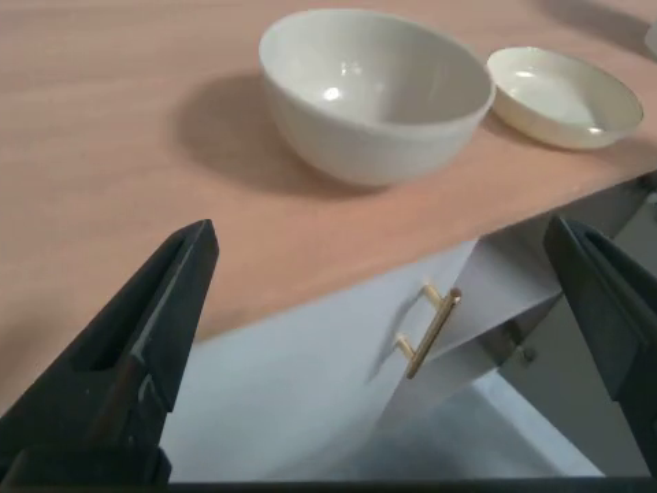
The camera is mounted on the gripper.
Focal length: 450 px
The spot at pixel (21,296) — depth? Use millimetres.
198
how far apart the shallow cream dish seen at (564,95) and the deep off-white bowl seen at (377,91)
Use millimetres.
233
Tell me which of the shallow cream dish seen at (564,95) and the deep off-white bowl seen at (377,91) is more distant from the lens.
shallow cream dish
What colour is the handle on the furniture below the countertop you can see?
The handle is gold or brass-coloured.
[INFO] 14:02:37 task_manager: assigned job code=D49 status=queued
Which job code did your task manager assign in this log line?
The assigned job code is D49.
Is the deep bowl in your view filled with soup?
No, the deep bowl is empty.
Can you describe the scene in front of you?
I see a light wood-look surface holding a deep off-white bowl and a shallower cream dish beside it. Below the edge is white cabinetry with a metal handle and an open compartment. Two dark gripper fingers frame the view on the left and right.
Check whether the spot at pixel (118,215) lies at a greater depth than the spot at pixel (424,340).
Nope.
